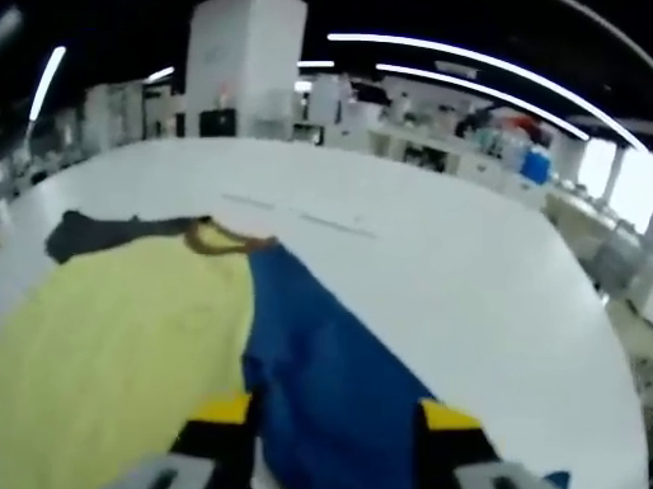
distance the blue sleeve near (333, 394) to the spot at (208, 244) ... 9.2 inches
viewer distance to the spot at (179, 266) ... 10.5 inches
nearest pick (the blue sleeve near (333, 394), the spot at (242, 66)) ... the blue sleeve near (333, 394)
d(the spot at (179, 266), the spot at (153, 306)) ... 2.6 inches
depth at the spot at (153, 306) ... 8.2 inches
